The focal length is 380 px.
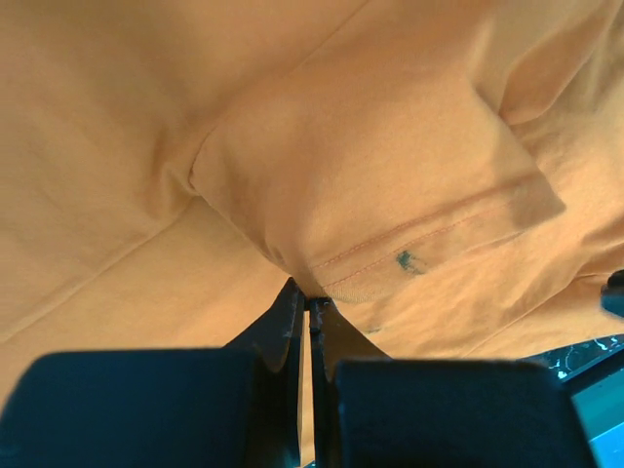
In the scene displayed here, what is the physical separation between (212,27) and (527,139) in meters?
0.136

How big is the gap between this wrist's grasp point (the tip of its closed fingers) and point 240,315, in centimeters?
5.8

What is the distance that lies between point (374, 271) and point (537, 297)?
0.167 meters

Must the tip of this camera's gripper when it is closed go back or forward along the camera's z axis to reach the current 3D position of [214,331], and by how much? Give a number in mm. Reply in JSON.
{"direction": "forward", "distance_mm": 43}

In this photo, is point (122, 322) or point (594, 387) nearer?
point (122, 322)

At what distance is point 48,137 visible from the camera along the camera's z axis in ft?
0.410

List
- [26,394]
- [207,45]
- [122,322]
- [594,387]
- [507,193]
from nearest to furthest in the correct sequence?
[26,394] < [207,45] < [507,193] < [122,322] < [594,387]

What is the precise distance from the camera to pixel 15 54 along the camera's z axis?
0.113m

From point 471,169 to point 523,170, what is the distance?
0.024 metres

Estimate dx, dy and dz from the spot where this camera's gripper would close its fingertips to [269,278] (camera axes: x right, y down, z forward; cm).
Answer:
(-1.9, 0.0, 3.4)

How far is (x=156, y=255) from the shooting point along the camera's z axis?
0.160 m

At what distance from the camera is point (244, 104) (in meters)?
0.127

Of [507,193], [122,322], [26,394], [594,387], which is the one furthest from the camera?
[594,387]

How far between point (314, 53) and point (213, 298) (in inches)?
4.56

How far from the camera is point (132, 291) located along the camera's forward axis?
166 mm

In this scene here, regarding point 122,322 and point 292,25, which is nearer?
point 292,25

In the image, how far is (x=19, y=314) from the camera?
15.7 centimetres

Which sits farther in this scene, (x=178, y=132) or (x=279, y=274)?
(x=279, y=274)

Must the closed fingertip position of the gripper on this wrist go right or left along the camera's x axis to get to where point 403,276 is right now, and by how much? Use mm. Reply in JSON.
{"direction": "right", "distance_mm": 32}

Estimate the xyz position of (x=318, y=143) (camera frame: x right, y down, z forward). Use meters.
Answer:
(0.002, -0.030, 0.120)

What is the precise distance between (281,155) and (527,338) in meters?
0.217

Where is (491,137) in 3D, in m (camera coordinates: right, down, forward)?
(0.063, -0.035, 0.134)

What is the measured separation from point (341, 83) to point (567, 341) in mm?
243

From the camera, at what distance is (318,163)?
0.119 m

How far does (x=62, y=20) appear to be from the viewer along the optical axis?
110 millimetres

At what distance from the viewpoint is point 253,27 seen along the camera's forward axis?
121 mm

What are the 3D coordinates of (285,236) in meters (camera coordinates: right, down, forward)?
(-0.009, 0.000, 0.119)
